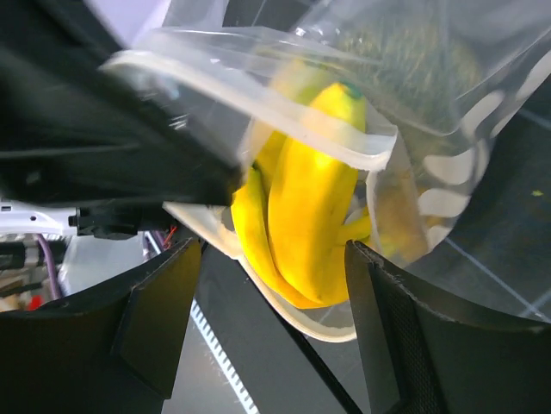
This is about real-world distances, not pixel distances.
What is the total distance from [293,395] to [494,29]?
1.297 feet

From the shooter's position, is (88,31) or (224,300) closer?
(88,31)

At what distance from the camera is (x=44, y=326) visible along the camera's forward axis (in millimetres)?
58

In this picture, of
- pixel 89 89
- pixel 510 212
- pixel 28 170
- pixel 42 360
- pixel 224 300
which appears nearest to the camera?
pixel 42 360

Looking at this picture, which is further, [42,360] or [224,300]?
[224,300]

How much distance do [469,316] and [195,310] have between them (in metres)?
0.47

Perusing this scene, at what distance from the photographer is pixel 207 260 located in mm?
475

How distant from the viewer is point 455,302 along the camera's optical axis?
0.253ft

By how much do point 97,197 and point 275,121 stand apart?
2.84 inches

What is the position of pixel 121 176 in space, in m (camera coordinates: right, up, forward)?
(-0.055, 0.011, 0.120)

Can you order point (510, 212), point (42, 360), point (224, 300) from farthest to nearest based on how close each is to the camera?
point (224, 300) → point (510, 212) → point (42, 360)

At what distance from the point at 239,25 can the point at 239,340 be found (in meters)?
0.41

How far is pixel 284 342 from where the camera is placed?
15.10 inches

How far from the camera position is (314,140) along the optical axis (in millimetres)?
103

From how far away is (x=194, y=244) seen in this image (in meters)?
0.14

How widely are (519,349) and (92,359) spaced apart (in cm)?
7.9

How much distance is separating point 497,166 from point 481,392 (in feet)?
0.82

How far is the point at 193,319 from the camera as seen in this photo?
49.3cm

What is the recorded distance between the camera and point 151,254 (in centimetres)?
57.0

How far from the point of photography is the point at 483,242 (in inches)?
10.27

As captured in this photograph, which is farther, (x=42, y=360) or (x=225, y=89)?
(x=225, y=89)

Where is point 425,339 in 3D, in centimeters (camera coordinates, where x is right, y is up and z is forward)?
(3.3, -2.9, 7.3)

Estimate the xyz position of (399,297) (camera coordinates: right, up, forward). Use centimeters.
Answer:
(3.3, -2.4, 8.9)
